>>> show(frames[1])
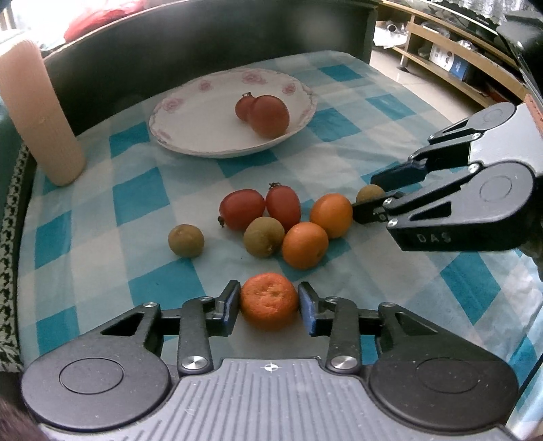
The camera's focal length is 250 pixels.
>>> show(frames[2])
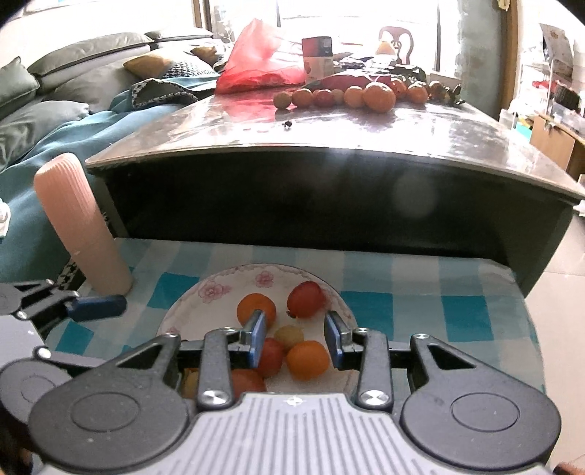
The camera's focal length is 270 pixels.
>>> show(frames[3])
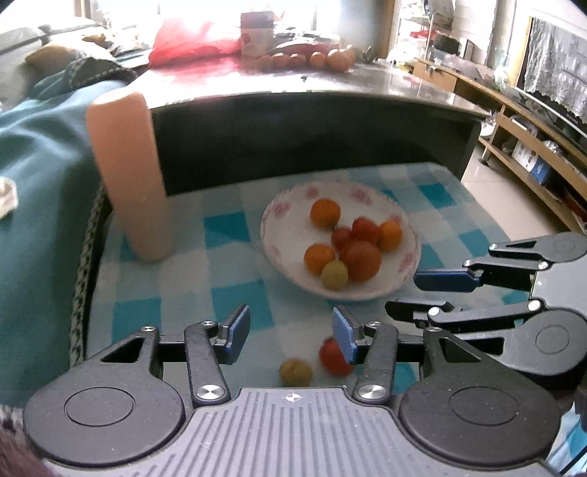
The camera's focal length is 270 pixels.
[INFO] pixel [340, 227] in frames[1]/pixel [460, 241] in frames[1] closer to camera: pixel [460, 241] in frames[1]
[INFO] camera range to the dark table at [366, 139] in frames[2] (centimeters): 23.2
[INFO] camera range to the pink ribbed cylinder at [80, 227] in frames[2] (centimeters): 21.7
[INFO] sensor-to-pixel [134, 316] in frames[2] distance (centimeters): 27.8
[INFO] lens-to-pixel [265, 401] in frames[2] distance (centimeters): 5.6
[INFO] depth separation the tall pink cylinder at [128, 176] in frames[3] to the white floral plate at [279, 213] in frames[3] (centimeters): 12.0
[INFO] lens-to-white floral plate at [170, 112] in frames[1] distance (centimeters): 26.2
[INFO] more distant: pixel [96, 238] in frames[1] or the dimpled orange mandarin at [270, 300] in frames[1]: pixel [96, 238] in frames[1]
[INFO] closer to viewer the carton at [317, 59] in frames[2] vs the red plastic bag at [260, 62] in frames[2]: carton
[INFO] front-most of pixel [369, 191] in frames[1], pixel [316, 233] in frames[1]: pixel [316, 233] in frames[1]
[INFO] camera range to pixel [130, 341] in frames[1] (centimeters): 6.6
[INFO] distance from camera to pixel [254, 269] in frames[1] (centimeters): 18.0
